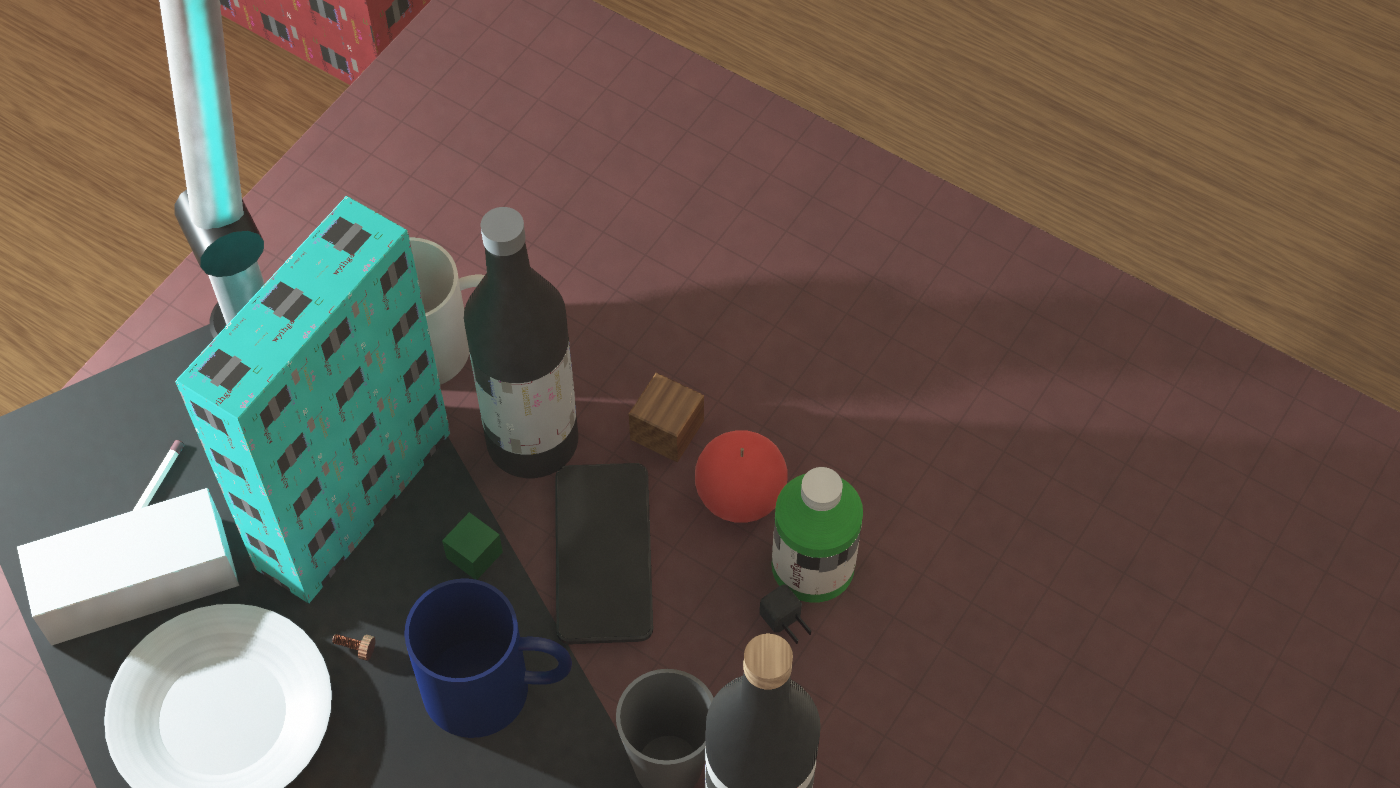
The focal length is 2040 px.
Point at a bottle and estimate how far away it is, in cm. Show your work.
Location: (520, 356)
Endpoints: (469, 347), (568, 337)
Span in pixels = sqrt((568 - 469)**2 + (347 - 337)**2) = 100 px
True span ~ 7.4 cm
Depth = focal length * true span / span in pixels = 2040 * 7.4 / 100 = 151.0 cm
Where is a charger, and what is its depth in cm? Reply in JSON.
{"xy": [782, 610], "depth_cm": 156.7}
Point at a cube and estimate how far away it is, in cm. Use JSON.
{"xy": [472, 546], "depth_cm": 159.1}
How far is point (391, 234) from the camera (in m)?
1.43
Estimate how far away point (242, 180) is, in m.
2.86
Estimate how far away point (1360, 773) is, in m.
1.53
